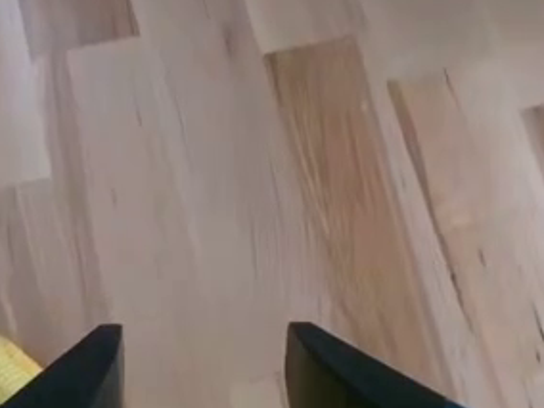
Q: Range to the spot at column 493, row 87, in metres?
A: roughly 0.263m
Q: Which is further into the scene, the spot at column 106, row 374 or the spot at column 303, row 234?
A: the spot at column 303, row 234
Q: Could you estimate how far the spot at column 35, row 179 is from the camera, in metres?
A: roughly 0.220m
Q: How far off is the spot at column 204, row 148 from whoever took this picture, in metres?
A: roughly 0.235m
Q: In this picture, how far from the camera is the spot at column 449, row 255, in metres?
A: roughly 0.241m
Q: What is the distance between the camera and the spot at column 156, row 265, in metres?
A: roughly 0.220m
